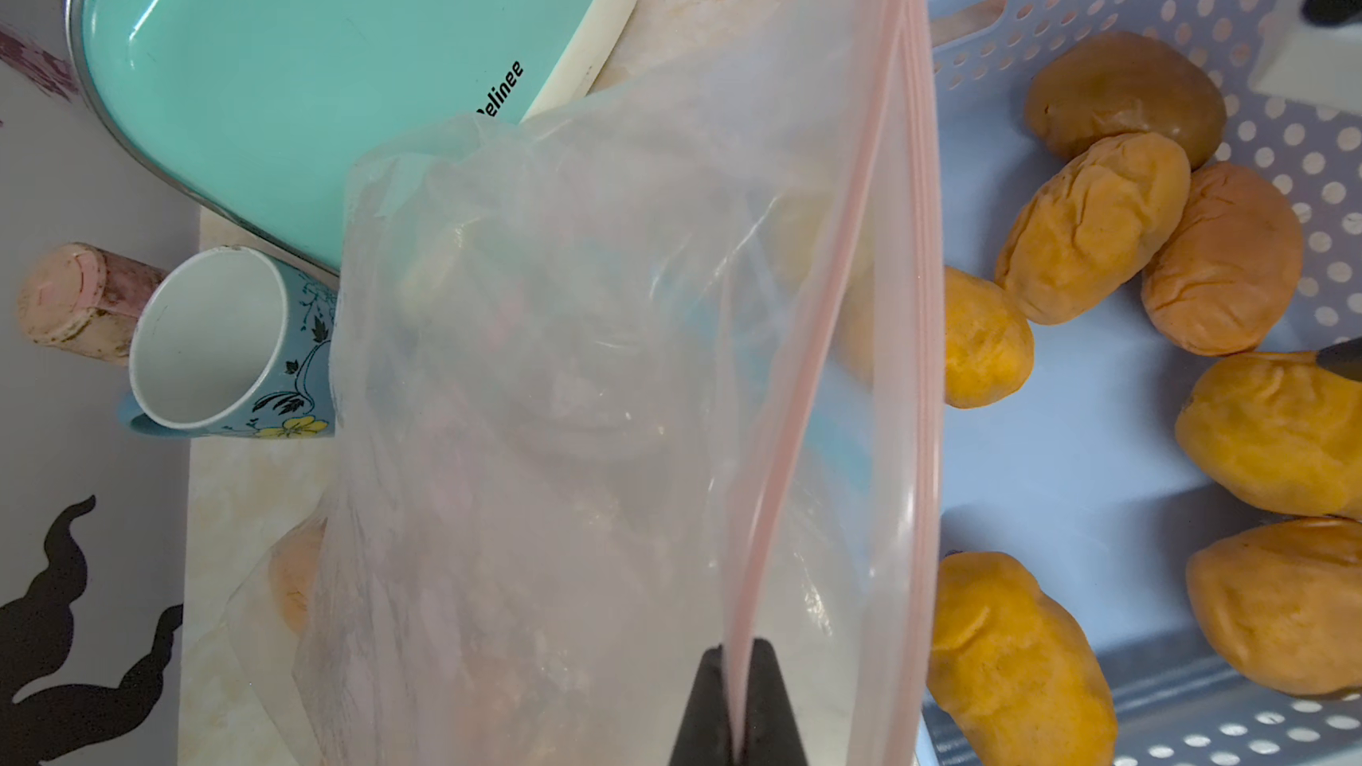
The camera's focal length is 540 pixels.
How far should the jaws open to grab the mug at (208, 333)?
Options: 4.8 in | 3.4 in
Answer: 3.4 in
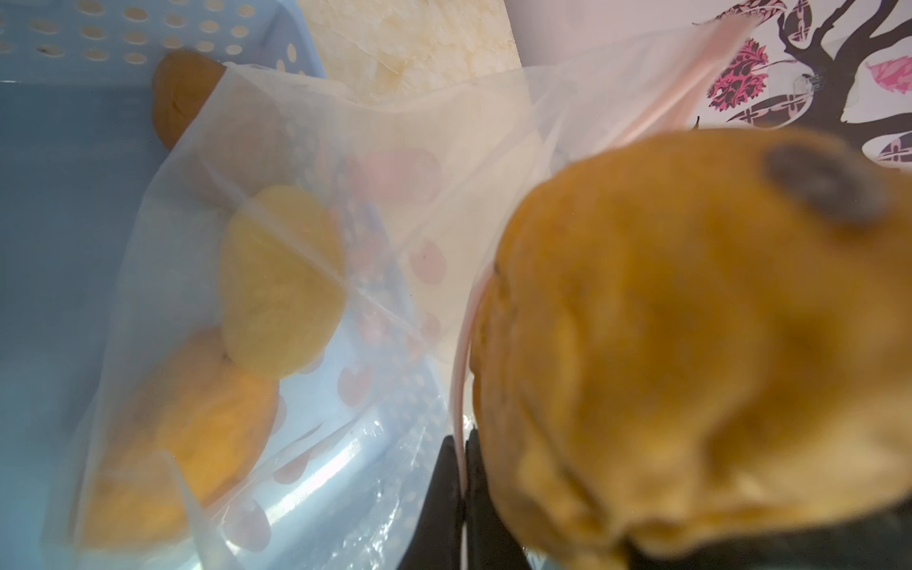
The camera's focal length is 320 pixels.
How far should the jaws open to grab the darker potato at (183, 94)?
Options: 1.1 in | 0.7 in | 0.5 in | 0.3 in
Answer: 1.1 in
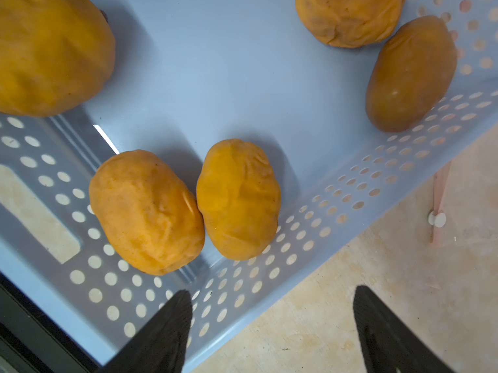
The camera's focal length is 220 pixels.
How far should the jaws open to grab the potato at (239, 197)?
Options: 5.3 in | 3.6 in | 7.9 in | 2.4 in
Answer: 2.4 in
